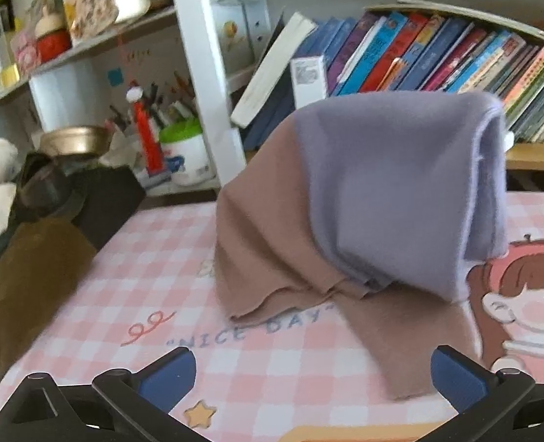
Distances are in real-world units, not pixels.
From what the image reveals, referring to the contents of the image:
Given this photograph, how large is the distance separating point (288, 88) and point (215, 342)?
0.37 meters

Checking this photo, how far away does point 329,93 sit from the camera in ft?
1.64

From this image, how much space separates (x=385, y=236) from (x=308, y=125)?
0.393 ft

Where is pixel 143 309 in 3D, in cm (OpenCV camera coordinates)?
(-13.6, 8.8, 35.7)

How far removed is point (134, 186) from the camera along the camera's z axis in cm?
59.7

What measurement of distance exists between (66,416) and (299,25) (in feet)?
1.49

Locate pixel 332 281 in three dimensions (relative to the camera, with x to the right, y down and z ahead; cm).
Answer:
(5.2, 5.2, 30.8)

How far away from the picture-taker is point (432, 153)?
226mm

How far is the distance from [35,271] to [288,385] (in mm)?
336

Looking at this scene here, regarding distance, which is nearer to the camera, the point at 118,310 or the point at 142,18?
the point at 118,310

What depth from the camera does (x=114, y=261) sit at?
0.46 meters

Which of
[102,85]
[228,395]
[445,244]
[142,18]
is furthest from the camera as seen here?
[102,85]

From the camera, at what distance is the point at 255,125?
1.821 feet

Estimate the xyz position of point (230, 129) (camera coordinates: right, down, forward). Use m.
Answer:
(-0.056, -0.121, 0.476)

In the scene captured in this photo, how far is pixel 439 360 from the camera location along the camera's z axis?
11.7 cm

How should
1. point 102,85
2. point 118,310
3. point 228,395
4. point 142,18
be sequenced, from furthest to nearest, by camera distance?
point 102,85
point 142,18
point 118,310
point 228,395

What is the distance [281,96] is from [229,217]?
22.9cm

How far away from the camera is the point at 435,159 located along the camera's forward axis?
22.3cm

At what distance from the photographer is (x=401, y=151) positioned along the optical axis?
25.3 centimetres

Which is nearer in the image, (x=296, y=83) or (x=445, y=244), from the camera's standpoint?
(x=445, y=244)

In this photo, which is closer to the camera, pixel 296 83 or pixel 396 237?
pixel 396 237

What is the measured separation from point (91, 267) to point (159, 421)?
0.45m

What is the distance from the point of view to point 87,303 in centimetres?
38.7
